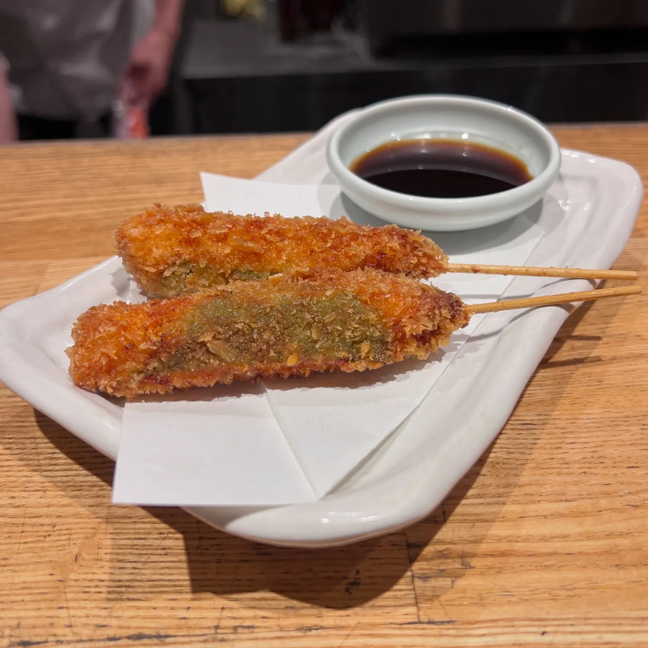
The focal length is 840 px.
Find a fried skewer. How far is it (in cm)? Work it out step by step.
Position in the image: (273, 332)
Edges: (67, 351), (639, 289)
Size in pixels = sqrt((639 - 67)**2 + (351 - 289)**2) = 575 px
Real size ~ 16.9 cm
Depth = focal length * real size / size in pixels = 840 * 16.9 / 575 = 24.7 cm
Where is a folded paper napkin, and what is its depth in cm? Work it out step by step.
Position in the image: (294, 409)
Edges: (139, 503), (528, 218)
Size in pixels = sqrt((528 - 139)**2 + (503 - 218)**2) = 482 px
Real size ~ 13.8 cm
Depth = focal length * real size / size in pixels = 840 * 13.8 / 482 = 24.0 cm
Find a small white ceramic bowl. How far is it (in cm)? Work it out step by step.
Position in the image: (453, 128)
Edges: (326, 155), (560, 160)
Size in pixels = sqrt((560 - 326)**2 + (160 - 155)**2) = 234 px
Real size ~ 8.9 cm
Depth = focal length * real size / size in pixels = 840 * 8.9 / 234 = 31.9 cm
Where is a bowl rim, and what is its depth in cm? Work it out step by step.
Position in the image: (445, 203)
Edges: (326, 154), (560, 156)
Size in pixels = sqrt((560 - 326)**2 + (156 - 154)**2) = 234 px
Real size ~ 8.3 cm
Depth = focal length * real size / size in pixels = 840 * 8.3 / 234 = 29.8 cm
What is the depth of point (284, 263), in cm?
26.9
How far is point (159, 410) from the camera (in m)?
0.242
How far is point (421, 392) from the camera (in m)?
0.250
